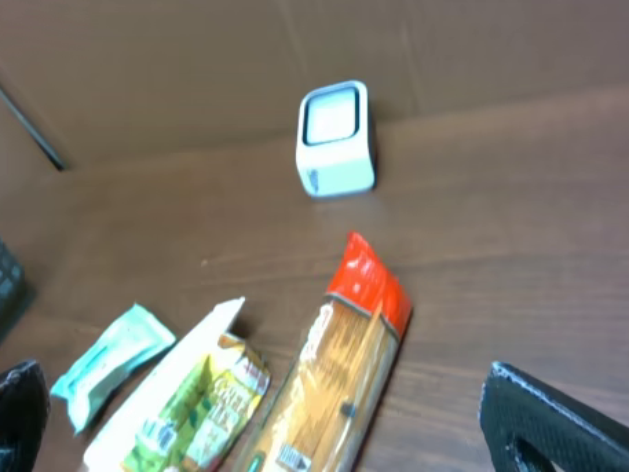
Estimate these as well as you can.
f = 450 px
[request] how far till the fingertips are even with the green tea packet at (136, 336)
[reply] Roughly 30.8 cm.
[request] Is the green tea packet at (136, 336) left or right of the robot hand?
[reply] For the green tea packet at (136, 336), it's left.
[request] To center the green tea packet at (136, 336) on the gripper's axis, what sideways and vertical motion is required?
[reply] Go 13.6 cm to the left and 23.6 cm down.
